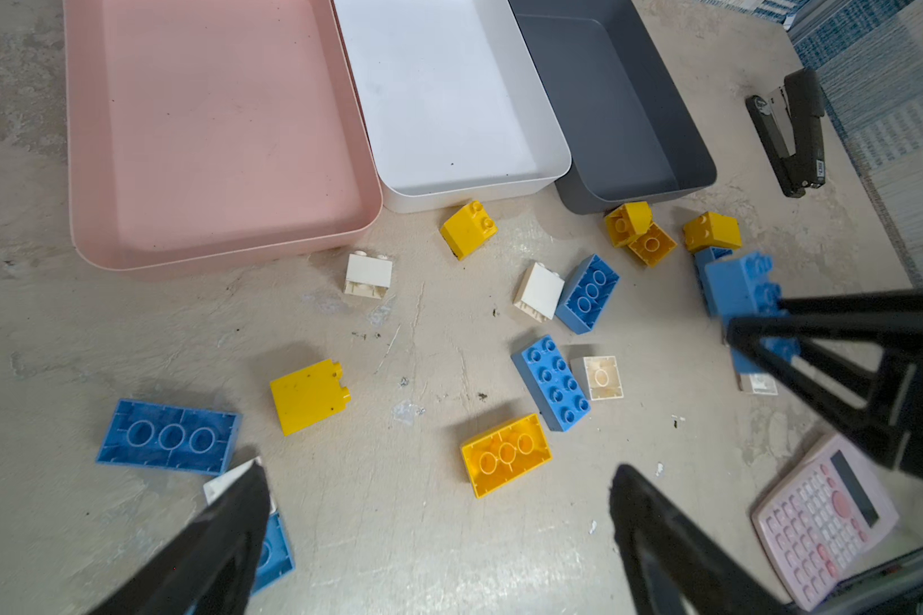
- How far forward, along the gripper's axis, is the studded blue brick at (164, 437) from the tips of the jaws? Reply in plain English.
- 9.6 cm more.
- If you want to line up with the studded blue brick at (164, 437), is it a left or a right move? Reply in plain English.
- For the studded blue brick at (164, 437), it's left.
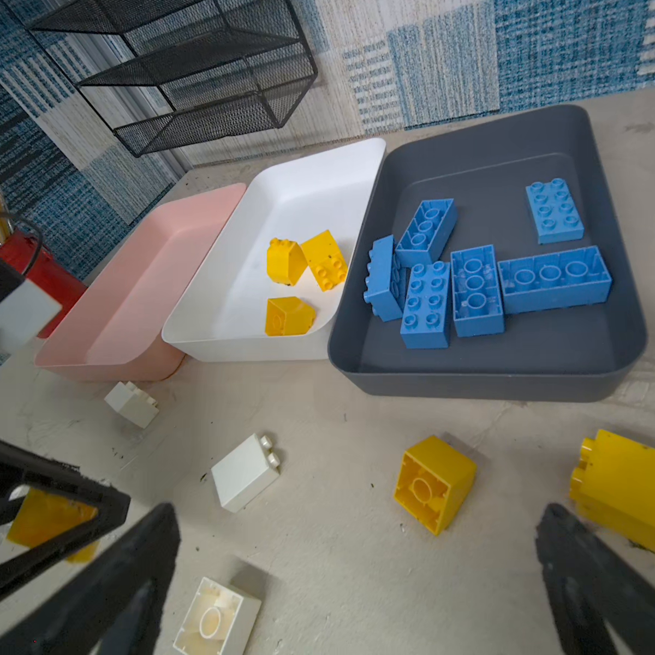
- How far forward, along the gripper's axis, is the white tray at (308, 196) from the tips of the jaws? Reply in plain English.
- 44.4 cm more.
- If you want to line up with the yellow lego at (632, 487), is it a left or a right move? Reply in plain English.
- For the yellow lego at (632, 487), it's right.
